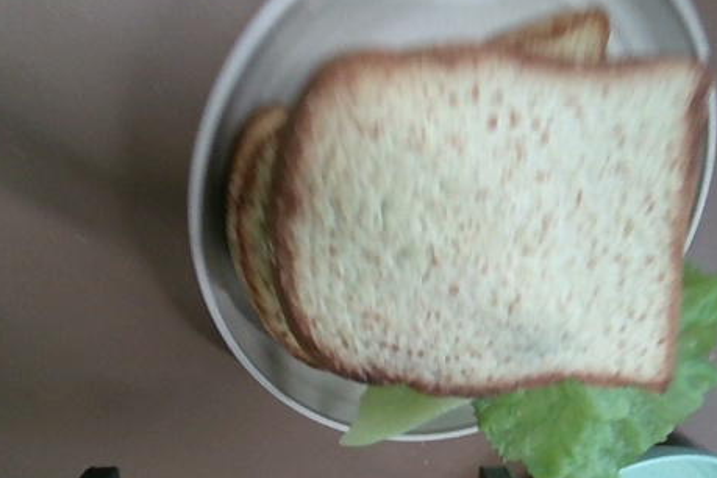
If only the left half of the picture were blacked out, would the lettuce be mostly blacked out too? no
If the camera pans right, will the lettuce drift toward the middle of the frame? yes
